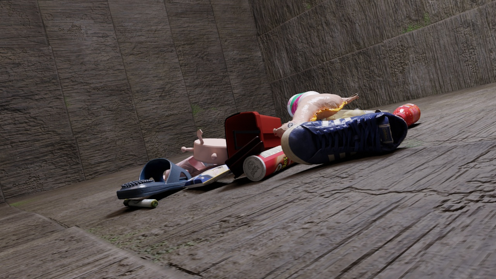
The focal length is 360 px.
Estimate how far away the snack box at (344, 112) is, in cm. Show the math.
Edges: (321, 119), (388, 111)
Actual size across the view ≈ 22.3 cm
Size in pixels = √((388 − 321)² + (119 − 111)²) = 67 px
Distance from the camera = focal length × actual size / size in pixels = 360 × 22.3 / 67 = 119.8 cm
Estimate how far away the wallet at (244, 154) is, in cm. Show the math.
Edges: (230, 170), (263, 142)
Actual size across the view ≈ 9.1 cm
Size in pixels = √((263 − 230)² + (170 − 142)²) = 43 px
Distance from the camera = focal length × actual size / size in pixels = 360 × 9.1 / 43 = 76.2 cm
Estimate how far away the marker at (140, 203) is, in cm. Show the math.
Edges: (123, 202), (158, 203)
Actual size across the view ≈ 7.4 cm
Size in pixels = √((158 − 123)² + (203 − 202)²) = 35 px
Distance from the camera = focal length × actual size / size in pixels = 360 × 7.4 / 35 = 76.1 cm
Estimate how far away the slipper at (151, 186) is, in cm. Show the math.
Edges: (116, 193), (190, 174)
Actual size across the view ≈ 17.9 cm
Size in pixels = √((190 − 116)² + (193 − 174)²) = 76 px
Distance from the camera = focal length × actual size / size in pixels = 360 × 17.9 / 76 = 84.8 cm
